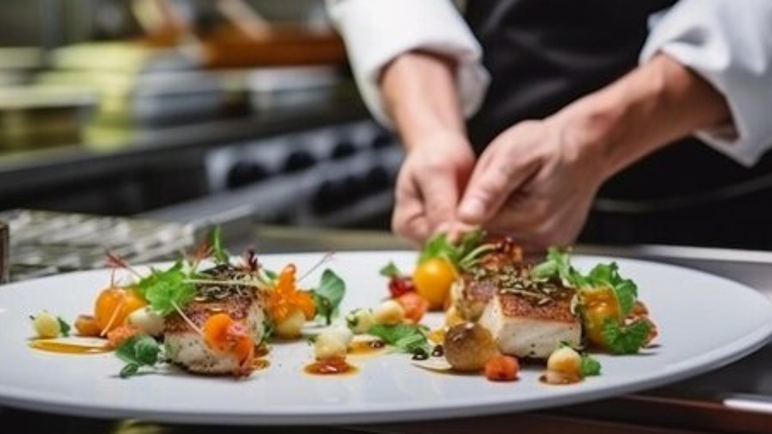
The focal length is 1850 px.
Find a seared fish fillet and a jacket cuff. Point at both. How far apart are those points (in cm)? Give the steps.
Seared fish fillet: at (198, 314), depth ≈ 93.3 cm
Jacket cuff: at (733, 59), depth ≈ 128.4 cm
Difference in the image plane ≈ 36.0 cm
Depth difference = 128.4 - 93.3 = 35.1 cm
Distance = √(difference in the image plane² + depth difference²) = √(36.0² + 35.1²) = 50.3 cm
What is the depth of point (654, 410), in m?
0.87
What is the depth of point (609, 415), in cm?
87.7
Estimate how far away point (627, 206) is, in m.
1.52
